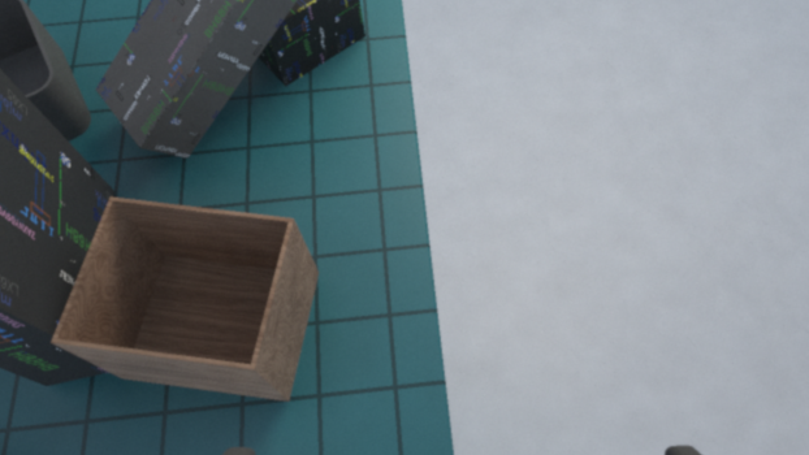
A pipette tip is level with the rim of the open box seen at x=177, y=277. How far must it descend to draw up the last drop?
86 mm
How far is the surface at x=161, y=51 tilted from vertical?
57 deg
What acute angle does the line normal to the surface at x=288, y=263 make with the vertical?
88 deg
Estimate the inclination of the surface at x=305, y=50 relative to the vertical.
0 deg
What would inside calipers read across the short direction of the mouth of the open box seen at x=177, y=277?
91 mm
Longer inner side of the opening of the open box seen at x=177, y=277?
115 mm
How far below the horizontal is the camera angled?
63 deg
